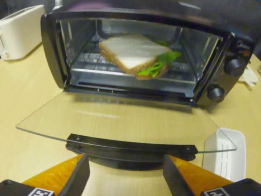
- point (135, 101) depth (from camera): 12.3 inches
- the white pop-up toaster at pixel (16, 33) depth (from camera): 12.9 inches
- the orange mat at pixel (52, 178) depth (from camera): 3.5 inches
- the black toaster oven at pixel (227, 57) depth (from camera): 7.8 inches
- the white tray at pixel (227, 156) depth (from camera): 8.8 inches
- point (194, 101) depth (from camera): 11.2 inches
